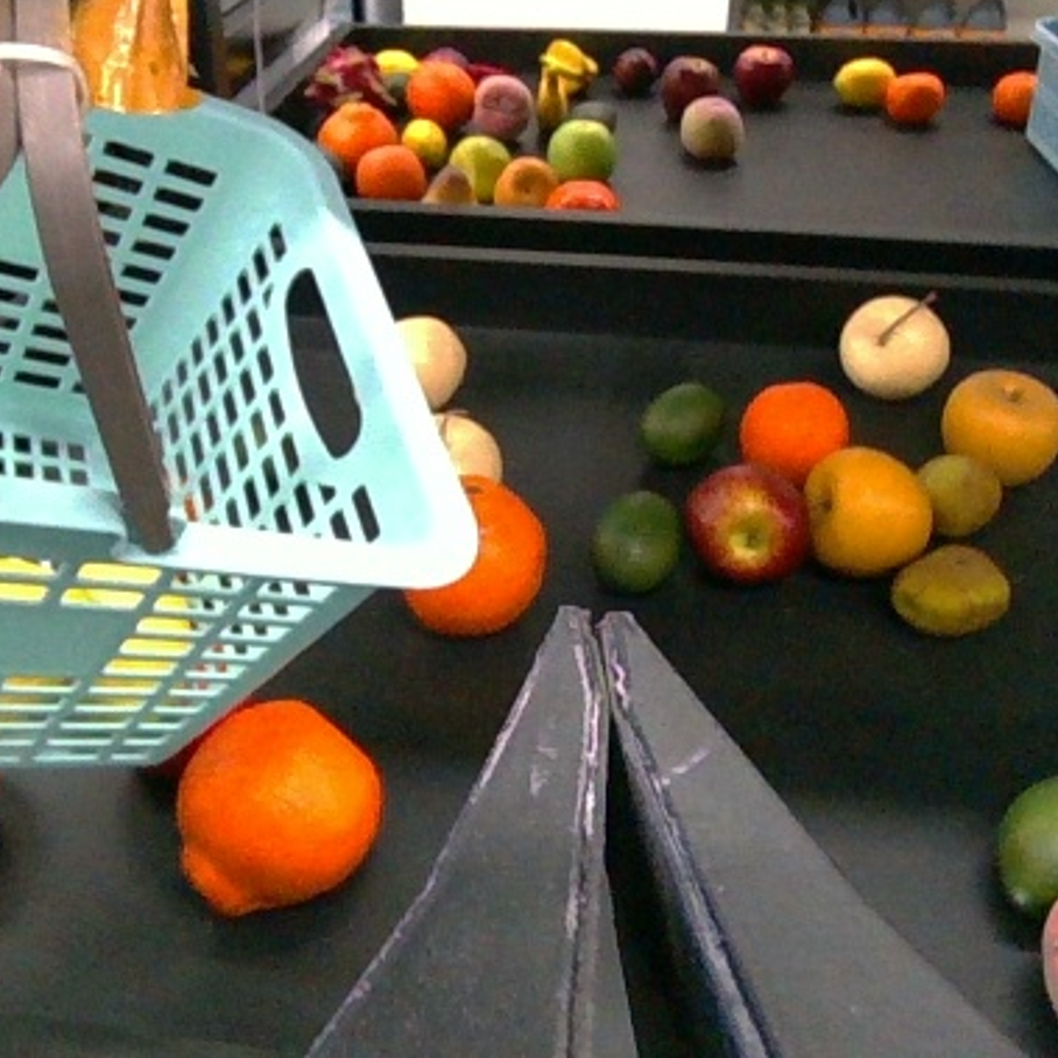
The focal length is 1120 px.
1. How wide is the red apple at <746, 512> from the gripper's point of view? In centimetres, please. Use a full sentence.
The true width of the red apple at <746, 512> is 8.1 cm.
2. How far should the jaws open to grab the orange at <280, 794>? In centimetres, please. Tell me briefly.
The estimated width of the orange at <280, 794> is 9.8 cm.
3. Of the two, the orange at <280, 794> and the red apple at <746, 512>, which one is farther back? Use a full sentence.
Ranking the orange at <280, 794> and the red apple at <746, 512> by depth, the farther comes out as the red apple.
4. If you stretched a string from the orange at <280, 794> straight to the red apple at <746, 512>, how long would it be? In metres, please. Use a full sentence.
A straight line from the orange at <280, 794> to the red apple at <746, 512> would be 0.359 m long.
